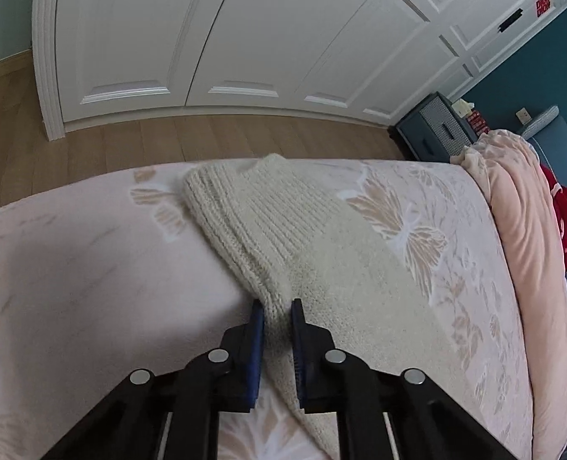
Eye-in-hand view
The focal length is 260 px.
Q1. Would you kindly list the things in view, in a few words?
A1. Gripper, knitted fabric, floral bedding, peach blanket, small cabinet, white doors, wooden floor.

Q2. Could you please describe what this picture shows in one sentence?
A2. A black two-fingered gripper is reaching towards a pale knitted piece of fabric lying on a bed with a floral cover, with white panelled doors and a wooden floor beyond.

Q3. What's the depth of pixel (431, 156) in this frame?
A3. 124.8 cm

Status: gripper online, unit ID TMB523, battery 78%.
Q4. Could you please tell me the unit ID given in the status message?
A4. The unit ID is TMB523.

Q5. Depth to the point at (252, 215), please.
A5. 14.4 cm

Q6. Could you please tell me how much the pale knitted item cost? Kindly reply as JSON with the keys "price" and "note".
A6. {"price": null, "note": "The price can't be told from the photo."}

